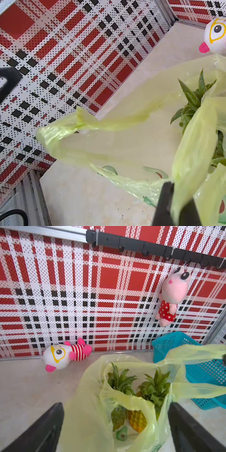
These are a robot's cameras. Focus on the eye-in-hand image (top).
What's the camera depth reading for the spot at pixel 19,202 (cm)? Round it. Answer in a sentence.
Along the camera's viewing axis, the spot at pixel 19,202 is 79 centimeters out.
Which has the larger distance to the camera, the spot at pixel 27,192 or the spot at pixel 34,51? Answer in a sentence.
For the spot at pixel 27,192 versus the spot at pixel 34,51, the deeper object is the spot at pixel 27,192.
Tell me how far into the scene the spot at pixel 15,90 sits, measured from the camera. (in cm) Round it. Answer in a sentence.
The camera is separated from the spot at pixel 15,90 by 71 centimeters.
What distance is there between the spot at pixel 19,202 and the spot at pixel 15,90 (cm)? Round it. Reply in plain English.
Straight-line distance, the spot at pixel 19,202 to the spot at pixel 15,90: 34 centimeters.
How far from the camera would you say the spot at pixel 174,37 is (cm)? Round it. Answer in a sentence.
The scene depth at the spot at pixel 174,37 is 70 centimeters.
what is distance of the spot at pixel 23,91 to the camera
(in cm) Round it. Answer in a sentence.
The spot at pixel 23,91 is at a depth of 72 centimeters.
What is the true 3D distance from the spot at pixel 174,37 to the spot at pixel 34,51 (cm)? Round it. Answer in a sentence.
Going straight from the spot at pixel 174,37 to the spot at pixel 34,51 covers 45 centimeters.
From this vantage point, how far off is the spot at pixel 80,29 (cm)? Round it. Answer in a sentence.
The camera sees the spot at pixel 80,29 at a depth of 69 centimeters.
